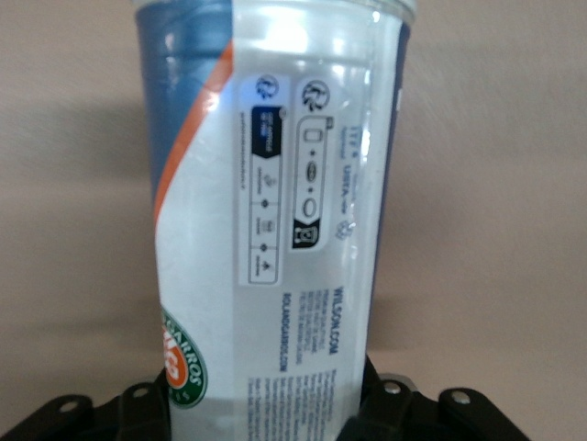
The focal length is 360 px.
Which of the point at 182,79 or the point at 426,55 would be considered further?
the point at 426,55

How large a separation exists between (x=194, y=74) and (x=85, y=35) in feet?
0.282

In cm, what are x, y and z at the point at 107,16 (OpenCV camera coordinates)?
(-6.7, -7.3, 12.6)

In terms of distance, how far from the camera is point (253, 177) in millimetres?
79

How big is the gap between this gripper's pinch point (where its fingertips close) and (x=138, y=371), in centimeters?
6.7

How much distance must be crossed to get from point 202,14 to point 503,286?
154mm

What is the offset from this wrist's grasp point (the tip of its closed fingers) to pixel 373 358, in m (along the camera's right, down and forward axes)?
(0.047, 0.004, 0.002)

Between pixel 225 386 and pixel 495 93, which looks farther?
pixel 495 93

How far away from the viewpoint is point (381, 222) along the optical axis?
0.101 m

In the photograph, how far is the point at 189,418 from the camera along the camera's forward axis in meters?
0.099

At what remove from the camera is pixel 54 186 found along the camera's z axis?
5.67 inches

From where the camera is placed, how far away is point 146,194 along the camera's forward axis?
145 millimetres

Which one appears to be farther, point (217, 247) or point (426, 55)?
point (426, 55)

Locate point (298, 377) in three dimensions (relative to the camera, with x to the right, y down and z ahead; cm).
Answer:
(0.1, 4.2, 9.5)

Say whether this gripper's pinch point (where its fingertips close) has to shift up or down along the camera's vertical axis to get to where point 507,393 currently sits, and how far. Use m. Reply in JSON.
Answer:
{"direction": "down", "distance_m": 0.023}

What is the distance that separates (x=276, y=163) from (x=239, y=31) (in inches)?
1.08

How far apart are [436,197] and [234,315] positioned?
9.6 cm

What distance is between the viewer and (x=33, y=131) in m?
0.138

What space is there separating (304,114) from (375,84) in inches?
0.73

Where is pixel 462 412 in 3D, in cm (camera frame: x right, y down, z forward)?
(4.6, 5.3, 9.8)

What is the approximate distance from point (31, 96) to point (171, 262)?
0.101 meters

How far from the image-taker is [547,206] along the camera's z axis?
0.469ft

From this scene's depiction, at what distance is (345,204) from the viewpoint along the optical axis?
85 mm

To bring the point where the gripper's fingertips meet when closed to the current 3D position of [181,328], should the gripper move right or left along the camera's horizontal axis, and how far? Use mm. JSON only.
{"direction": "left", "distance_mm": 19}

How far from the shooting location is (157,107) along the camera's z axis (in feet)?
0.258
